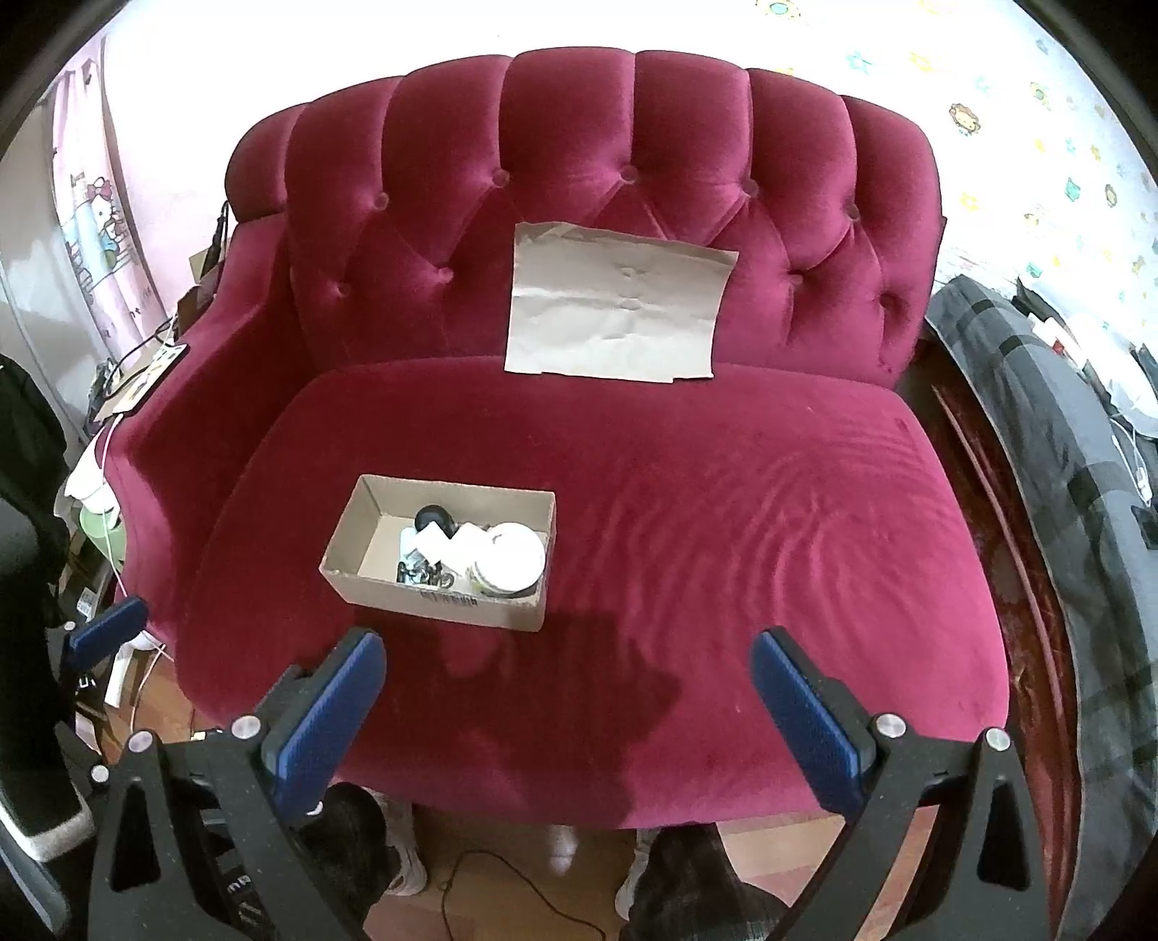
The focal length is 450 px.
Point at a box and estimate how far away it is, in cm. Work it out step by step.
Pixel: (360, 563)
Endpoints: (428, 617), (445, 482)
Span in the image = sqrt((445 - 428)**2 + (617 - 482)**2) = 136 px
Actual span ~ 13.4 cm
Depth = focal length * actual span / span in the image = 450 * 13.4 / 136 = 44.3 cm
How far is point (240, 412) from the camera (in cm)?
53.0
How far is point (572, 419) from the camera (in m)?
0.576
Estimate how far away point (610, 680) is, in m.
0.384
